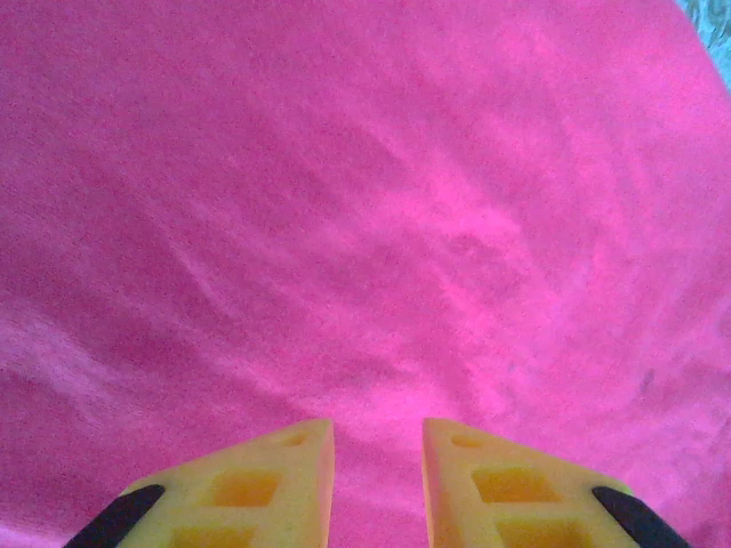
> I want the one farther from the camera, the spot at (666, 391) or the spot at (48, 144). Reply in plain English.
The spot at (666, 391) is further away.
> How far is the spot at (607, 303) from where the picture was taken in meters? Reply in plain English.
0.183 metres.
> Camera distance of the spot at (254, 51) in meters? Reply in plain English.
Maybe 0.102 metres.
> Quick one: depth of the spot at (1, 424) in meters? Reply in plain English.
Its depth is about 0.091 metres.
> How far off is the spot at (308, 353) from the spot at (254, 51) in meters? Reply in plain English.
I'd say 0.076 metres.
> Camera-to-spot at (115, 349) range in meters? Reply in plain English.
Around 0.099 metres.
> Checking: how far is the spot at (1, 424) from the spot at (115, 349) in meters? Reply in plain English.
About 0.025 metres, straight-line.
